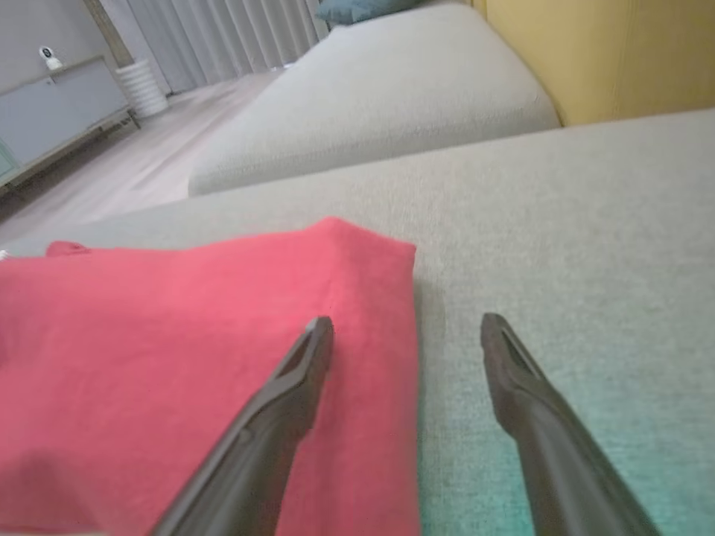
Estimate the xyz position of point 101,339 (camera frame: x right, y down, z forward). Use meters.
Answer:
(-0.079, 0.022, 0.120)

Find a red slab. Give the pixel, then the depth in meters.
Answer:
(169, 356), 0.113 meters

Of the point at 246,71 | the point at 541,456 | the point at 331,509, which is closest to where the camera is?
the point at 541,456

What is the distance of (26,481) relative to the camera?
10.3 cm

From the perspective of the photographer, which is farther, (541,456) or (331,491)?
(331,491)

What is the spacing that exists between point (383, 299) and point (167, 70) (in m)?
4.365

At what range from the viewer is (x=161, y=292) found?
5.28 inches

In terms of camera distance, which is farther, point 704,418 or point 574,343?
point 574,343

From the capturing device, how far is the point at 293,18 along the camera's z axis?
10.721 ft

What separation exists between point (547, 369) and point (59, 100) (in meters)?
2.990

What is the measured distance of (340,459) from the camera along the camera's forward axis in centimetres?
9.2

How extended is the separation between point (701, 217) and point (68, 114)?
118.24 inches

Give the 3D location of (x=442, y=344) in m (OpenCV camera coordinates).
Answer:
(0.033, 0.030, 0.139)

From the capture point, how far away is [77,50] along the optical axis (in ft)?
9.496

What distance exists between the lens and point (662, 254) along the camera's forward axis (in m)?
0.143

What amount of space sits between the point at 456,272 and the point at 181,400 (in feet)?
0.393

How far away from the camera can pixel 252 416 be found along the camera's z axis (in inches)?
2.98

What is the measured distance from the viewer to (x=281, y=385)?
0.084 metres
